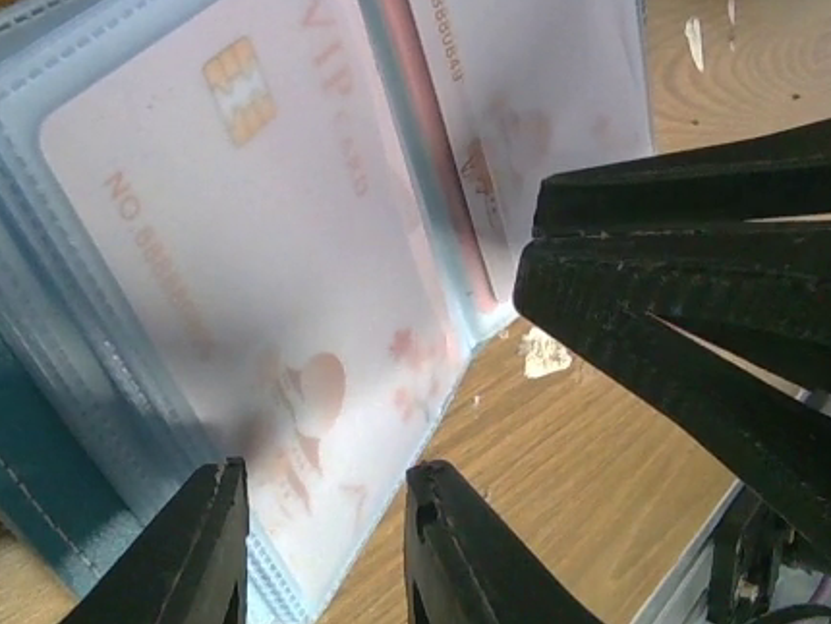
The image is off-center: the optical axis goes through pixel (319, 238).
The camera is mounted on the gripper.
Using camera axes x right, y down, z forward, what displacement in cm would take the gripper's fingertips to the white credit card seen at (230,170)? -1.2, -4.2, -0.2
